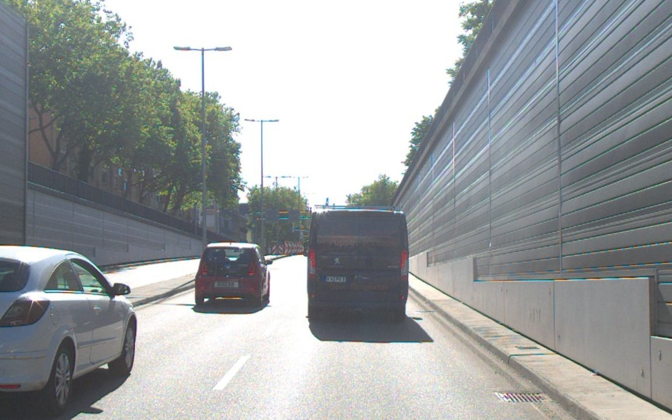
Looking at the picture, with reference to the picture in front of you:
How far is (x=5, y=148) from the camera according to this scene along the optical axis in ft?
50.3

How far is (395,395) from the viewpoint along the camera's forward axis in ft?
31.7

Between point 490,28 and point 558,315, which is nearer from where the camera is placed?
point 558,315

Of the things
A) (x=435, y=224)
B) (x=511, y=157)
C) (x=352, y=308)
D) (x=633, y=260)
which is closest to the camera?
(x=633, y=260)

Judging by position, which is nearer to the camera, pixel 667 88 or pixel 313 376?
pixel 667 88

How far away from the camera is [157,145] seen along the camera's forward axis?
80.1 metres

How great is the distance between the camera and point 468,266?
70.5 feet

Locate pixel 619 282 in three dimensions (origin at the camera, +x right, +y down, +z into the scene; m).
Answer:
(2.90, 0.71, 9.51)

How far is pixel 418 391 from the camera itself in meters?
9.87

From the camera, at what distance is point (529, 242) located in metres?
14.5

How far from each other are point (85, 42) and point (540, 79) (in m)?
54.5

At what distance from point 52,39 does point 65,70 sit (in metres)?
2.98

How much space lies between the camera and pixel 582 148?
11.3 meters

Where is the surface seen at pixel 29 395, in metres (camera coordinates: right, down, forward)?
(-2.44, 1.41, 7.52)

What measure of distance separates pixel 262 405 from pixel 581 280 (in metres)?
4.27

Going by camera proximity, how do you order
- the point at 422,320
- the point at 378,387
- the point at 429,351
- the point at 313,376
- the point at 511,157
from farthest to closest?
the point at 422,320 > the point at 511,157 > the point at 429,351 > the point at 313,376 > the point at 378,387

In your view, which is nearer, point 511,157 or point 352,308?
point 511,157

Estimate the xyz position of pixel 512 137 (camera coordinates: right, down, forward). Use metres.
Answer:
(3.04, -1.18, 16.11)

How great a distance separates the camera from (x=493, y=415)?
8.71 metres

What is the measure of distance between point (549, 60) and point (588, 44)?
82.6 inches

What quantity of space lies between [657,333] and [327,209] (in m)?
12.7

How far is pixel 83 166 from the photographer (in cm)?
8009

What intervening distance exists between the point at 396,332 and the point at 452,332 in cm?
102
